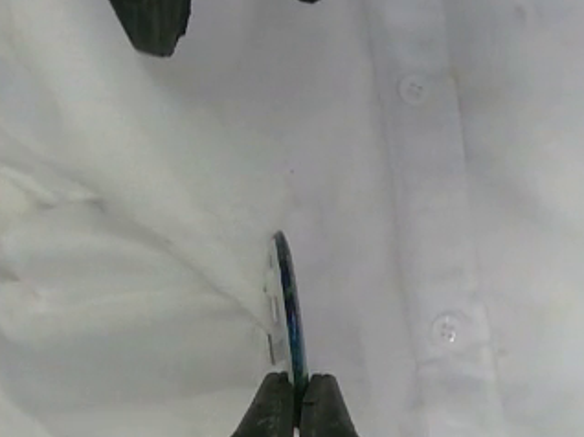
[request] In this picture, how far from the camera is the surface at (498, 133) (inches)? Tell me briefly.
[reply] The surface at (498, 133) sits about 10.0 in away.
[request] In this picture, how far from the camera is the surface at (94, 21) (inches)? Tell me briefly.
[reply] The surface at (94, 21) sits about 10.5 in away.
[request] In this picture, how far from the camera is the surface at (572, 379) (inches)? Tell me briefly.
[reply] The surface at (572, 379) sits about 9.9 in away.
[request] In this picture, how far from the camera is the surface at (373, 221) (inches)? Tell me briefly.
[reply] The surface at (373, 221) sits about 10.1 in away.
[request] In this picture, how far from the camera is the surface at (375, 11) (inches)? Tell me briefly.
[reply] The surface at (375, 11) sits about 10.0 in away.
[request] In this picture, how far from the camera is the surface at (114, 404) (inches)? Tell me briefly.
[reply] The surface at (114, 404) sits about 10.4 in away.
